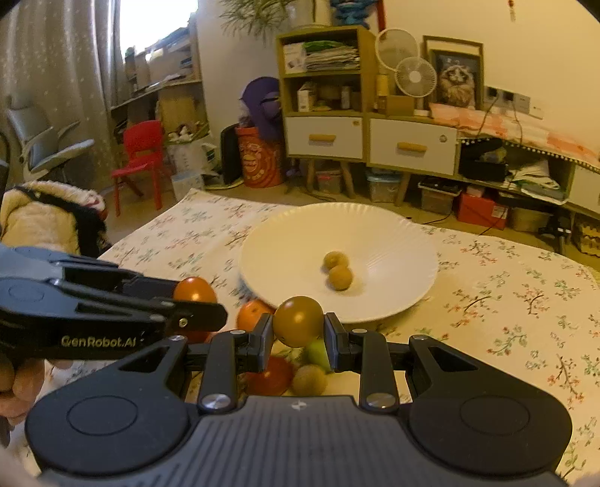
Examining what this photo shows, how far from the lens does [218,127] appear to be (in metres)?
1.703

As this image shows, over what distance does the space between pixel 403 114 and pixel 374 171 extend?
12.41 inches

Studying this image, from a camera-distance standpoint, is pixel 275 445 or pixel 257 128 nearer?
pixel 275 445

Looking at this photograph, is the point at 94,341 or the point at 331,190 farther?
the point at 331,190

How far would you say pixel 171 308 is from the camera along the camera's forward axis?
0.412 ft

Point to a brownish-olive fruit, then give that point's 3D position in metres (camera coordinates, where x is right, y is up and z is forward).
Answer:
(297,321), at (0.000, -0.033, 0.136)

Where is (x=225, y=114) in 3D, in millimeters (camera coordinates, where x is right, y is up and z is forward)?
(-473, 924, 1628)

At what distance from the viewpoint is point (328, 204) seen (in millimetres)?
377

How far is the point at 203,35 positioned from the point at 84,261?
194.7 centimetres

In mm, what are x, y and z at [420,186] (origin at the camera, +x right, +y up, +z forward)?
(514, 289, 1070)

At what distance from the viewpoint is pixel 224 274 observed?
0.340m

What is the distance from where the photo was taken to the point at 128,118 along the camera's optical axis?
69.29 inches

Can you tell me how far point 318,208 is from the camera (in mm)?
374

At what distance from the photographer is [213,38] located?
4.377 ft

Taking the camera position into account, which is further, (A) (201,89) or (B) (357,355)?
(A) (201,89)

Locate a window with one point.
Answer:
(157, 22)

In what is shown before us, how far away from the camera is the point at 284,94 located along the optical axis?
1.138m

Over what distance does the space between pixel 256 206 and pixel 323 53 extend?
2.890ft

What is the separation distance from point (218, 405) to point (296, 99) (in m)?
1.356
